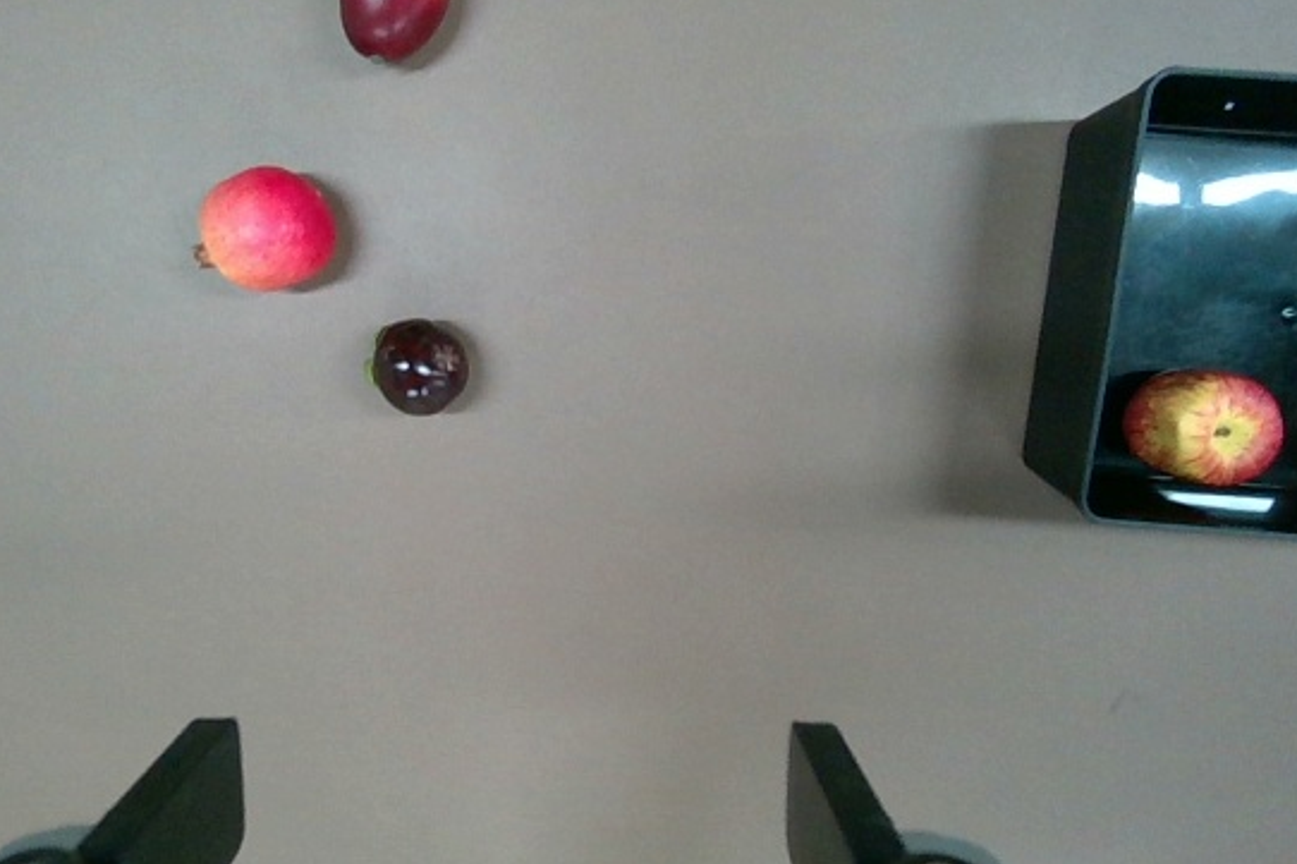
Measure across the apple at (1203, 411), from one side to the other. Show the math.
True span ≈ 6.6 cm
Edges: (1203, 369), (1203, 482)
Apparent span = 482 - 369 = 113 px
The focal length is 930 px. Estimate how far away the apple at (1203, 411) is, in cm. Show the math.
Distance from the camera = focal length * true span / apparent span = 930 * 6.6 / 113 = 54.3 cm
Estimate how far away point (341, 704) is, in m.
0.67
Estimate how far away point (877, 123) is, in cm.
57.9
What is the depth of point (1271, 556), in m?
0.61
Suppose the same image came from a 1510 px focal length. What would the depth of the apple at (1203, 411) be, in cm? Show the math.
Distance from the camera = focal length * true span / apparent span = 1510 * 6.6 / 113 = 88.2 cm
